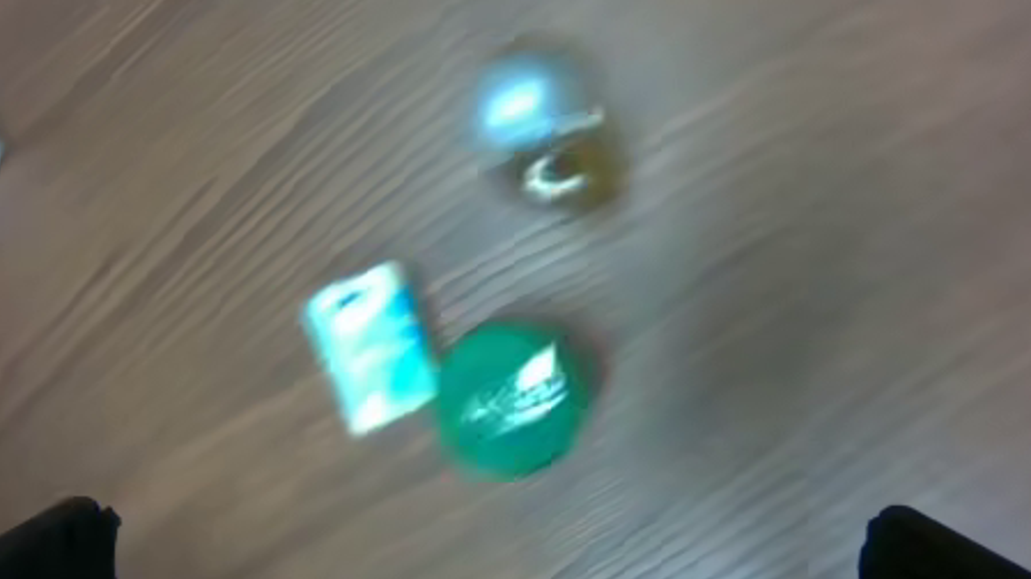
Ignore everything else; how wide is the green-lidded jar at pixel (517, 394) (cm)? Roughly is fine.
6
